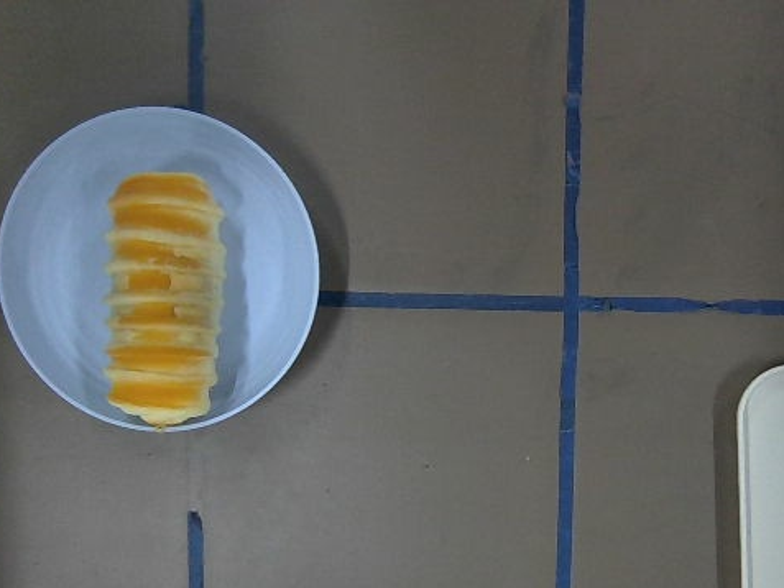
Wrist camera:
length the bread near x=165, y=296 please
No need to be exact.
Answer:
15 cm.
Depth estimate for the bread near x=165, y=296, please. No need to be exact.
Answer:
45 cm.
